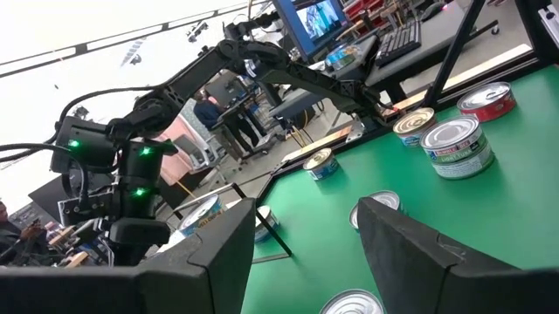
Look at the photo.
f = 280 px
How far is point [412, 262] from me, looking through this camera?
Around 69 mm.
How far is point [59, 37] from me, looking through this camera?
Around 2831 mm.
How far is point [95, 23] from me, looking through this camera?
Around 3139 mm.
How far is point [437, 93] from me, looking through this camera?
Around 625 mm.
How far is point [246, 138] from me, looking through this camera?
Around 4901 mm.
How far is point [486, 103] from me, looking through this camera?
Around 495 mm.
